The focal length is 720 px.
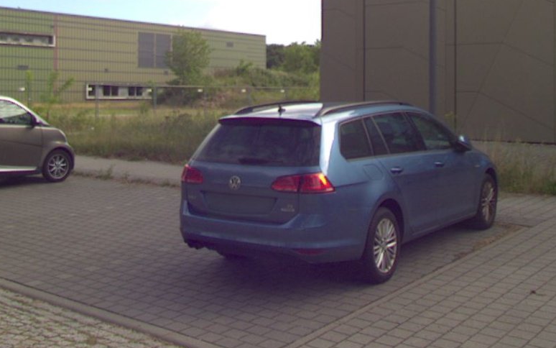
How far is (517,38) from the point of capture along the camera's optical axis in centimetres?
1815

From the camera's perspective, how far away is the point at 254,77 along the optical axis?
78929 mm

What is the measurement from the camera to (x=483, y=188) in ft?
26.1

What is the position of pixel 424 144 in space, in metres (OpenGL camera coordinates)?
(1.40, 0.29, -7.09)

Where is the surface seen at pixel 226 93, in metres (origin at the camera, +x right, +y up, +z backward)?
(-5.18, 7.89, -71.57)

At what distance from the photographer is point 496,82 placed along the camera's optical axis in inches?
731

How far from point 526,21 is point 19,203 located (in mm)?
13127

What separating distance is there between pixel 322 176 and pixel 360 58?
51.3ft

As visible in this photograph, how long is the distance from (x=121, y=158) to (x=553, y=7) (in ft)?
35.7

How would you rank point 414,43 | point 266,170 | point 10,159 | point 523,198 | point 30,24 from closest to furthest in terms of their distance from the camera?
point 266,170 → point 523,198 → point 10,159 → point 414,43 → point 30,24

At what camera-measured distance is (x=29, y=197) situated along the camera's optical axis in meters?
11.0

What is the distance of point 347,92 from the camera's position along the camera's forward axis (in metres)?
21.2

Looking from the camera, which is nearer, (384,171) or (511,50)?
(384,171)

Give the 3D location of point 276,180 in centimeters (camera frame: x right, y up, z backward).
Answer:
(-2, -4, -556)

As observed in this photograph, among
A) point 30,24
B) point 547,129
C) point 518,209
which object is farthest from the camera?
point 30,24

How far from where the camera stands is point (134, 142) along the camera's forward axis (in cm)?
1601

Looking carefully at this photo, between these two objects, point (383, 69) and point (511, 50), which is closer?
point (511, 50)

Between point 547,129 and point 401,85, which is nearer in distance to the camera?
point 547,129

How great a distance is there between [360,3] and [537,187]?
11.0 meters

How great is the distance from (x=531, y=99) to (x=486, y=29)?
2035 millimetres

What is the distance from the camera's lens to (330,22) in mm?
21364

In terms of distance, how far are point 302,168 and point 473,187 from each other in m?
2.98

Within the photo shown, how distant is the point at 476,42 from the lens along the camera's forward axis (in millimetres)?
18811
